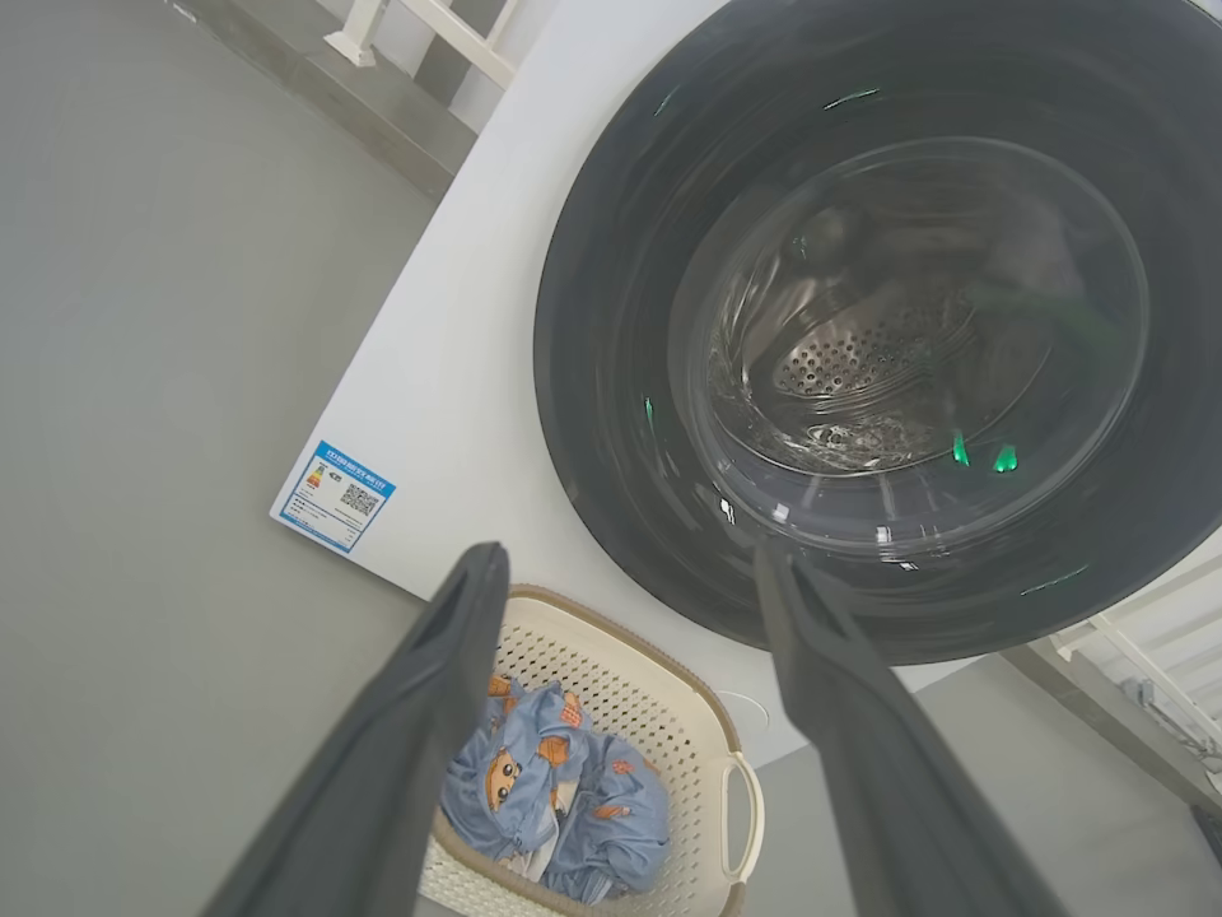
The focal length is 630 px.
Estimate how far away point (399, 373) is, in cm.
43.6
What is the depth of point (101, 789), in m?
0.363
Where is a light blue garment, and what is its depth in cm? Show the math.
Pixel: (607, 861)
Opposite edges: (572, 811), (668, 842)
Span in pixels = √((668 − 572)² + (842 − 811)²) = 101 px
True span ≈ 8.0 cm
Depth = focal length × true span / span in pixels = 630 × 8.0 / 101 = 49.9 cm
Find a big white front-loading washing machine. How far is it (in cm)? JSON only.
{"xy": [913, 284], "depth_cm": 42.1}
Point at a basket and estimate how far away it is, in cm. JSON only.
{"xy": [653, 704], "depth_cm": 59.5}
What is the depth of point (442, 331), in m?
0.416
